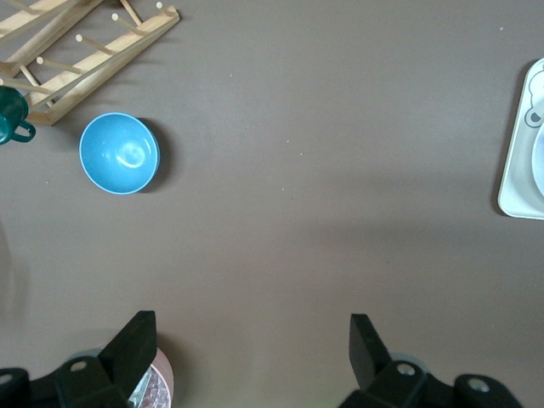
### Calculate the distance from the blue bowl at (119, 152) to the point at (280, 324). Round it.
roughly 17 inches

### What depth does the camera see the point at (285, 334) at? Round it.
roughly 26 inches

### In this picture, how far from the camera is the wooden drying rack at (94, 61)? Round it.
roughly 21 inches

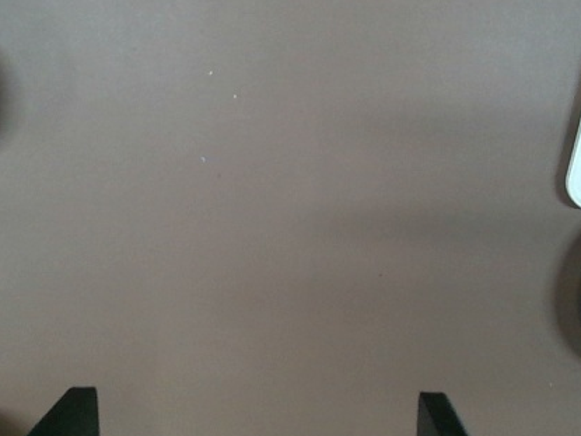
### Calculate the distance from the point at (487, 397) to the point at (434, 345). Round it.
roughly 4 inches

### What depth does the camera see the point at (548, 163) at? Round it.
roughly 22 inches

### In this picture, how far from the camera is the point at (384, 431)? Round it.
roughly 25 inches

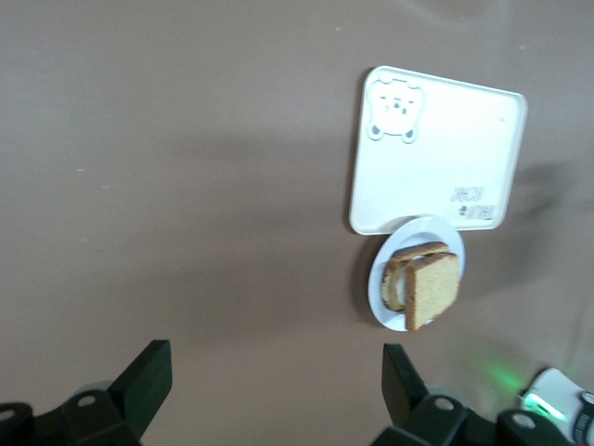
### Calculate the distance from the point at (237, 262) to the plate at (379, 303). Round it.
roughly 10 inches

### What depth does the camera see the plate at (379, 303) at? Round it.
roughly 25 inches

### In this picture, how far from the camera is the top slice at (435, 291)? Round it.
roughly 25 inches

